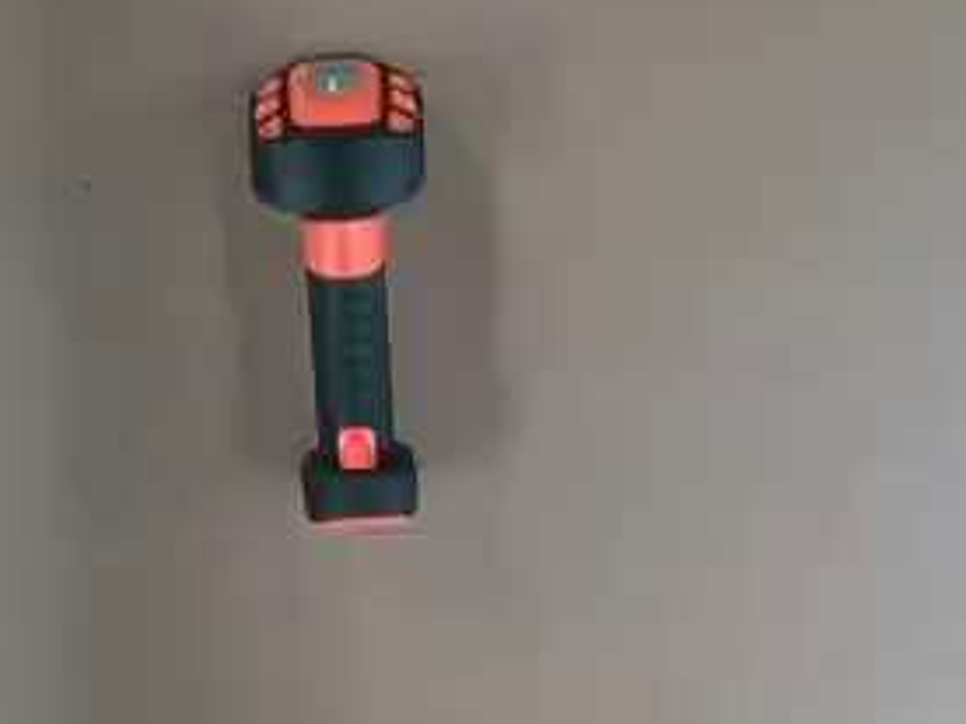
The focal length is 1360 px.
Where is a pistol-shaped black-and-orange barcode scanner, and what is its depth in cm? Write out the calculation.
Position in the image: (337, 166)
Edge pixels: (336, 57), (336, 522)
Apparent size = 522 − 57 = 465 px
Actual size ≈ 18.8 cm
Depth = focal length × actual size ÷ apparent size = 1360 × 18.8 ÷ 465 = 55.0 cm
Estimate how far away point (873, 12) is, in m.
0.599
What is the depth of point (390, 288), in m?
0.601
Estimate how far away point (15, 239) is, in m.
0.585
